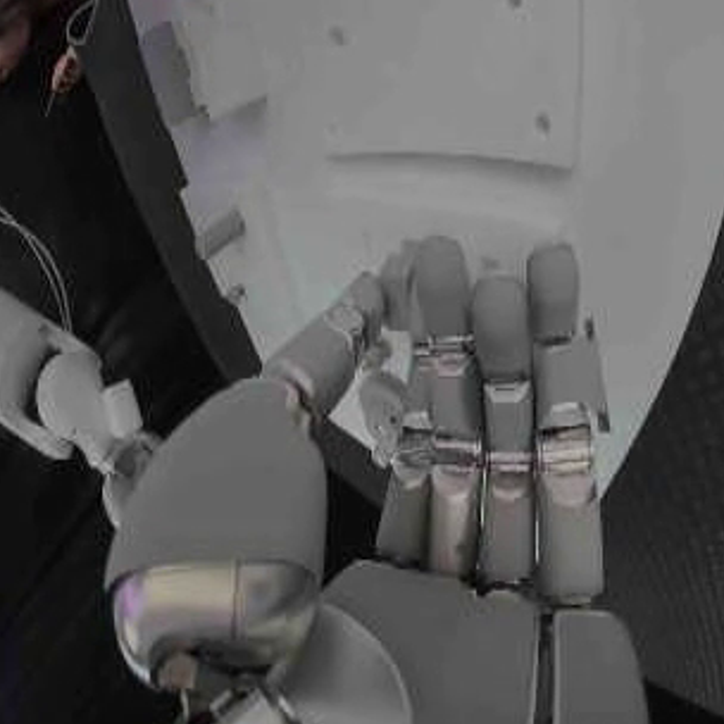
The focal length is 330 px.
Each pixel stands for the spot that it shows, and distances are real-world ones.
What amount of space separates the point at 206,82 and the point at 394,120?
0.421ft

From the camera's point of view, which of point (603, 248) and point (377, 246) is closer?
point (603, 248)

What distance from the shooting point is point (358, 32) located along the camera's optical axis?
98mm

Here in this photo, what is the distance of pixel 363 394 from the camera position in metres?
0.231

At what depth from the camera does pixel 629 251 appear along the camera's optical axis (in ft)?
0.273

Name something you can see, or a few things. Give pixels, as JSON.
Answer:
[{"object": "board", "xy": [506, 22]}]

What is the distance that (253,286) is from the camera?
0.271 m

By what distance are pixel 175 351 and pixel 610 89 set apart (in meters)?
1.368

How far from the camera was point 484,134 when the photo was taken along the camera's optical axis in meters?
0.092

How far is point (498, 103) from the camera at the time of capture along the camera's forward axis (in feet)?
0.274

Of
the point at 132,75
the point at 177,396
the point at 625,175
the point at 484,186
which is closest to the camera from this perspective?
the point at 625,175

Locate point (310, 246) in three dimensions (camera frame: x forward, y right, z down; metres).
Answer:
(0.199, -0.033, -0.059)

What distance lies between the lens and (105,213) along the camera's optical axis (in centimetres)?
79.9

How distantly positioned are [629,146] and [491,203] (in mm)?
51

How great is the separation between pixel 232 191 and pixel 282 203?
0.149 ft

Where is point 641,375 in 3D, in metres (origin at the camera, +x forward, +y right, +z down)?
(0.098, 0.110, 0.003)

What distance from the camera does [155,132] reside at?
279 millimetres

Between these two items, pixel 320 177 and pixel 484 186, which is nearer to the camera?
pixel 484 186
